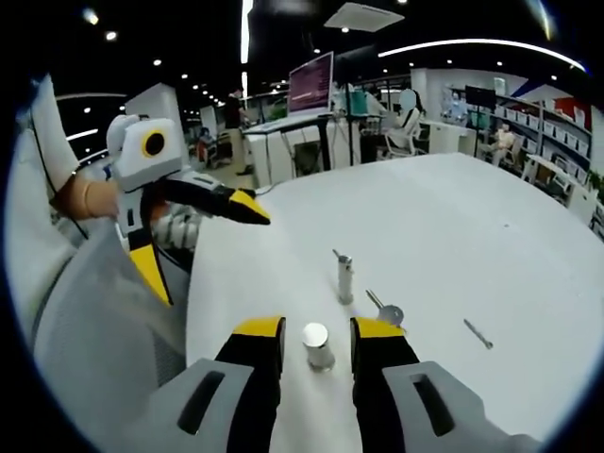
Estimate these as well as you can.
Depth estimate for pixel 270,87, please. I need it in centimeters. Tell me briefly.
Pixel 270,87 appears at a camera distance of 425.7 cm.
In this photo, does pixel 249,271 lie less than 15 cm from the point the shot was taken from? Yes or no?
no
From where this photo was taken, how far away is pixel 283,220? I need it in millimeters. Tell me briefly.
The z-distance from the camera to pixel 283,220 is 386 mm.
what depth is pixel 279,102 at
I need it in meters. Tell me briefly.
In camera coordinates, pixel 279,102 has a depth of 4.465 m.
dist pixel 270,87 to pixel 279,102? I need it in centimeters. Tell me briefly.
The straight-line distance between pixel 270,87 and pixel 279,102 is 54.6 cm.
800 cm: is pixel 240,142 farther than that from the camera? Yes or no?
no
